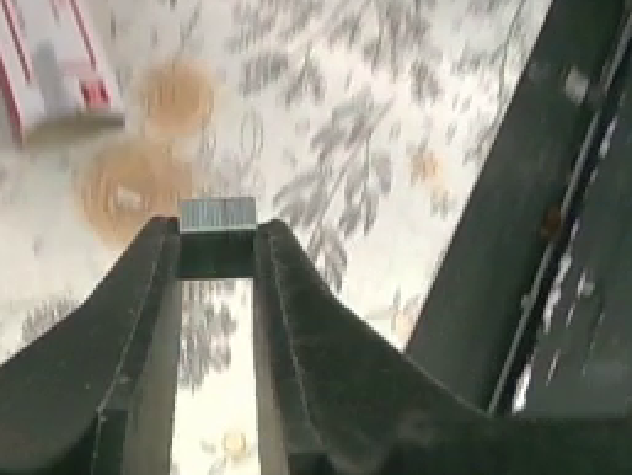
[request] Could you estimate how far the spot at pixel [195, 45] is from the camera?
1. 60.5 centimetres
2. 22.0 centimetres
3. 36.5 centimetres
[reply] 3
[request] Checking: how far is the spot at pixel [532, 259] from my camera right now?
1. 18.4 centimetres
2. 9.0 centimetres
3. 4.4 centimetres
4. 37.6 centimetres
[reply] 4
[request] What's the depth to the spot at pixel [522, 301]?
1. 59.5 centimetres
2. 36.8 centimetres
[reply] 2
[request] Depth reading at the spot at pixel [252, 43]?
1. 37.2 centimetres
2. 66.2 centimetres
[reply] 1
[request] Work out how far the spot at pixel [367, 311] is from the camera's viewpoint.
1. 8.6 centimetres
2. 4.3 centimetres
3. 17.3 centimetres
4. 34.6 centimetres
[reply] 4
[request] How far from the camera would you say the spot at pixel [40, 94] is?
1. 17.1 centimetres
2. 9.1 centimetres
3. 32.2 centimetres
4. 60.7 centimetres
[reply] 3
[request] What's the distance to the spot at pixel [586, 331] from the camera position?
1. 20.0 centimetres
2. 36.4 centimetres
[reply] 2
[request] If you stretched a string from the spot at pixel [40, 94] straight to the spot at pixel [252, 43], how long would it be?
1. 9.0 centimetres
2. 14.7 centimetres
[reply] 1
